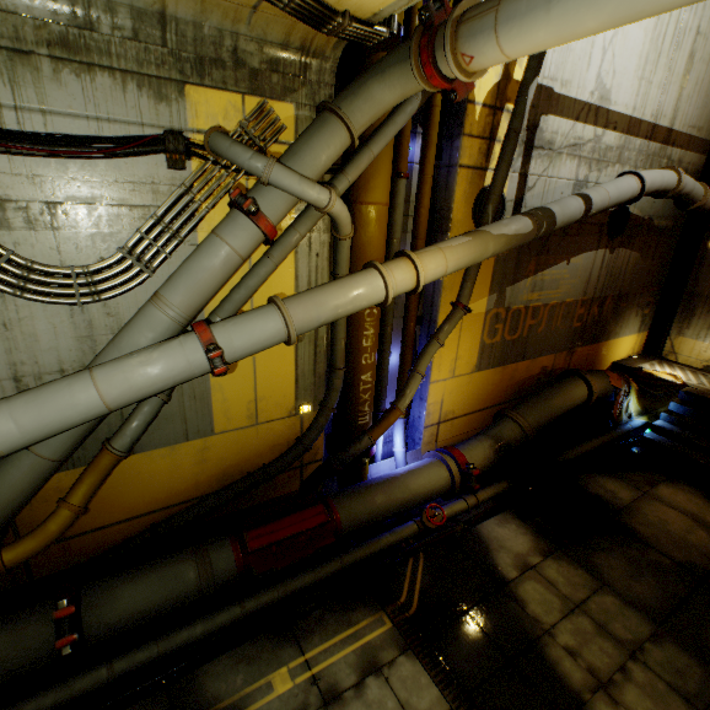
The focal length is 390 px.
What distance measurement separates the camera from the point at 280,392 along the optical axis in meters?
6.28

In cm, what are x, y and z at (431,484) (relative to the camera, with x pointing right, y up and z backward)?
(140, -237, -719)

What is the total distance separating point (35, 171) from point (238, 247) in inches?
81.0

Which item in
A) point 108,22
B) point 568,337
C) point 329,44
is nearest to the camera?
point 108,22

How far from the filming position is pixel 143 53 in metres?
4.06

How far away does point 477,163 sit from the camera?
6.85m

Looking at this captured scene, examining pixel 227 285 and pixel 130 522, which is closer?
pixel 227 285

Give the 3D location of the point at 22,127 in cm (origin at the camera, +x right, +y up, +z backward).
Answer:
(-321, 220, -377)

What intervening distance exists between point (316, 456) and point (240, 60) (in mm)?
5871

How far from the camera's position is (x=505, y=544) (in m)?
6.76

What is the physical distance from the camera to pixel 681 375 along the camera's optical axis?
11.4 metres

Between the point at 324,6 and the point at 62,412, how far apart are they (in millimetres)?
4629

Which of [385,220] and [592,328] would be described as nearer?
[385,220]

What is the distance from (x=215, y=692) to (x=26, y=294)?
4.91 meters

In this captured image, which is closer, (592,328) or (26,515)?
(26,515)

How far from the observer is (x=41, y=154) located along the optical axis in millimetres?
3899

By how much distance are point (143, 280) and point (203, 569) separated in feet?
12.5

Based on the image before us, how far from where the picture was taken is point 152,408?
15.4 feet

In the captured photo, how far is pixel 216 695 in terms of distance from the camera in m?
4.47

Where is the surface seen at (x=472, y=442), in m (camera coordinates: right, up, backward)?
(2.40, -1.80, -8.07)

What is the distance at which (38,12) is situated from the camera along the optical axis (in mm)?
3573

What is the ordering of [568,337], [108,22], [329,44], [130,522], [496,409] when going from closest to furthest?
1. [108,22]
2. [329,44]
3. [130,522]
4. [496,409]
5. [568,337]

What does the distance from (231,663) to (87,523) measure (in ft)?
8.74
